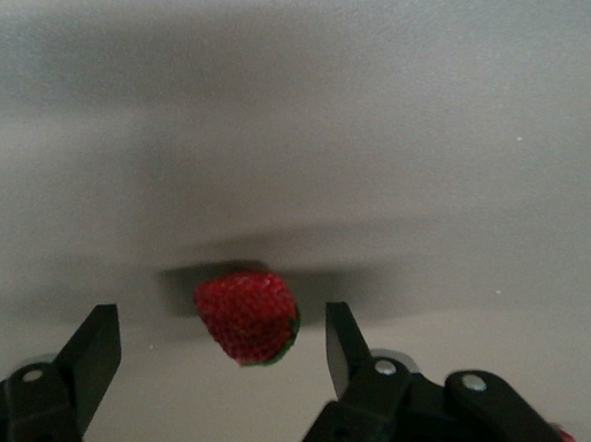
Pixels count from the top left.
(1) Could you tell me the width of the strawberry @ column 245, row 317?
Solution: 31 millimetres
